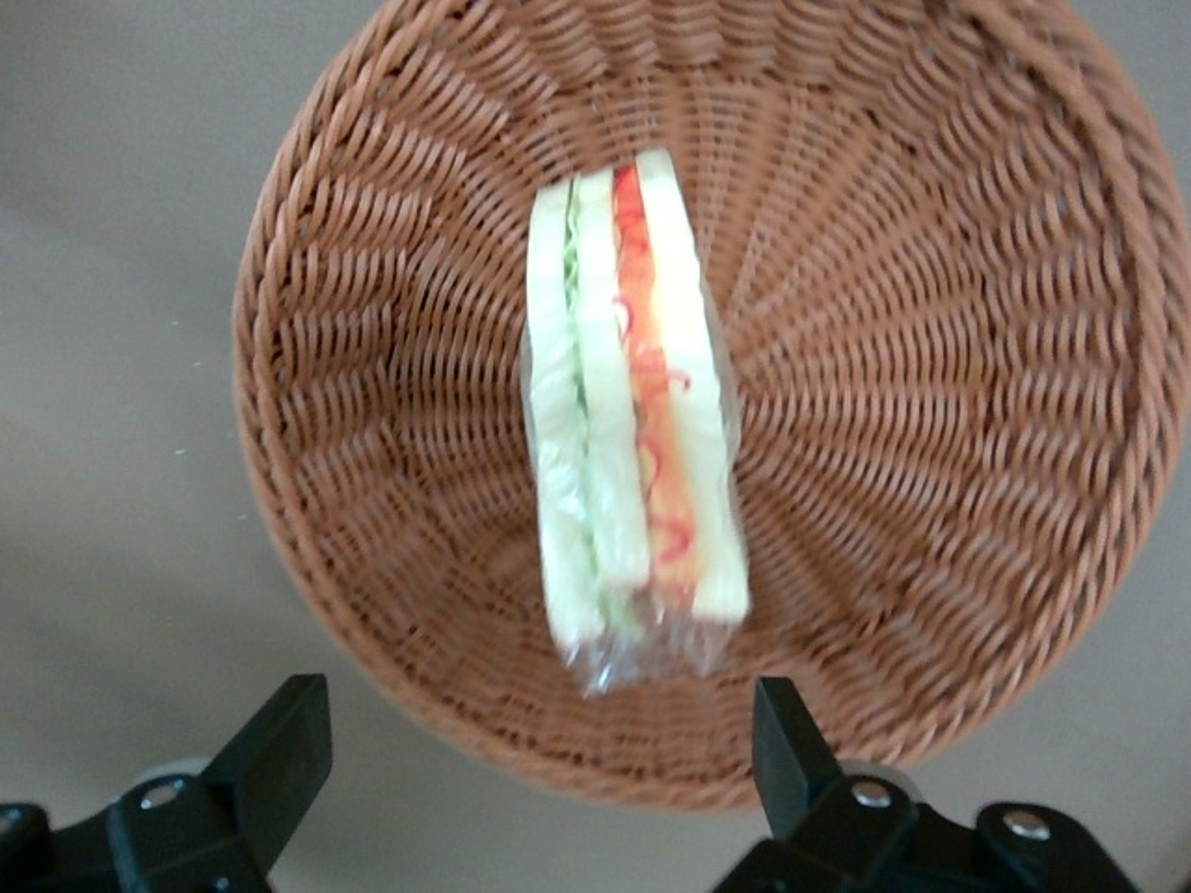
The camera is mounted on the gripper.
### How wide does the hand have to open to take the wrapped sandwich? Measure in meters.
0.052m

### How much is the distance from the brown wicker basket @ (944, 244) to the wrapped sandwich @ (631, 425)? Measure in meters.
0.144m

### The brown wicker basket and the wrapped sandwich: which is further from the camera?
the brown wicker basket

